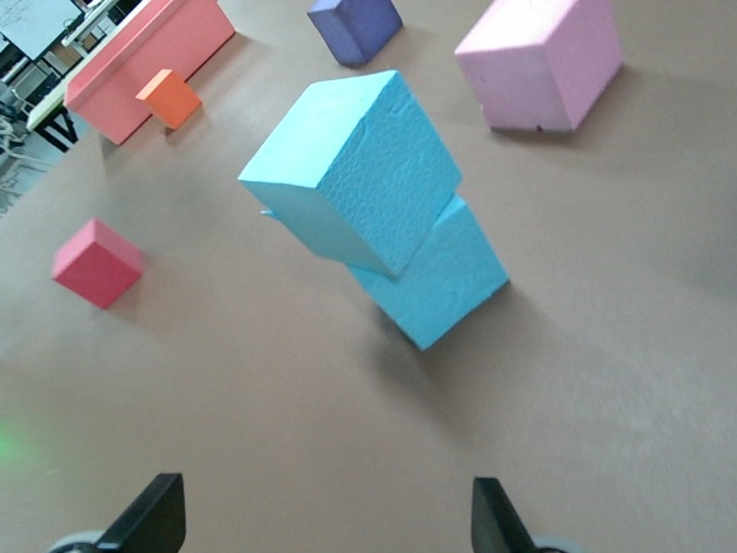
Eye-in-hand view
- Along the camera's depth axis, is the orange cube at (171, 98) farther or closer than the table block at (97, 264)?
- Farther.
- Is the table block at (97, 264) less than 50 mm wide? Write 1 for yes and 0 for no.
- 0
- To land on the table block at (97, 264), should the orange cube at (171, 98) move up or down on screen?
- Down.
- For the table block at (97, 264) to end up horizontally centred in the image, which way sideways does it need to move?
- Right.
